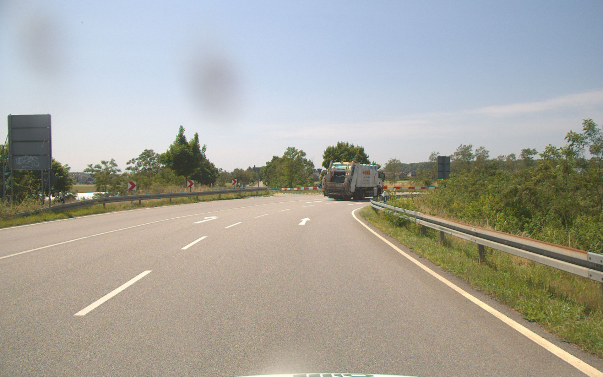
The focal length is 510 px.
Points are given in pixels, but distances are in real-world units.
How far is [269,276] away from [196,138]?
4847cm

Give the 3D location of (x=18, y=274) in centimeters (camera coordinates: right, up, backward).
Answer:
(-473, -140, -834)

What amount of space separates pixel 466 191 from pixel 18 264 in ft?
90.3

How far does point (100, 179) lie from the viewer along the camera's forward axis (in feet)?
151

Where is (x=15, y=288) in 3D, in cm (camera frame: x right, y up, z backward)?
(-422, -143, -735)

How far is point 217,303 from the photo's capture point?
6.66m

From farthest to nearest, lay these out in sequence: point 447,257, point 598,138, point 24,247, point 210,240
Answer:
point 598,138, point 210,240, point 24,247, point 447,257

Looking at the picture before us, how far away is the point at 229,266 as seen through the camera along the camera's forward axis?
9.41 m

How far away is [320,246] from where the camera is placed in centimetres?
1280

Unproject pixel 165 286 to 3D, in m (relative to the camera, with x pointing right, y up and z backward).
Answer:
(-2.12, -1.46, -7.65)

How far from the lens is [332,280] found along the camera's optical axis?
327 inches

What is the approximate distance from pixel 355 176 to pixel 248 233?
110 ft

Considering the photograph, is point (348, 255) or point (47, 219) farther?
point (47, 219)

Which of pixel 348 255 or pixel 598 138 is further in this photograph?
pixel 598 138

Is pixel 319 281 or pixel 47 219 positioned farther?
pixel 47 219

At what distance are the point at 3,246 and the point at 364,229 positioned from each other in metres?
10.9

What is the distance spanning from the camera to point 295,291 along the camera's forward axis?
7348 millimetres

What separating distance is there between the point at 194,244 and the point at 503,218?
9.33 meters

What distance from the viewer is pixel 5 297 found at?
22.2 ft

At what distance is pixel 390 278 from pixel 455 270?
1.50m

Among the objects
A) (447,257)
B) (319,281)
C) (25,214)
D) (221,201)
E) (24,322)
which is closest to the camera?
(24,322)

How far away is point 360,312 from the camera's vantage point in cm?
625

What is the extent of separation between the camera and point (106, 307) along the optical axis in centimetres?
633
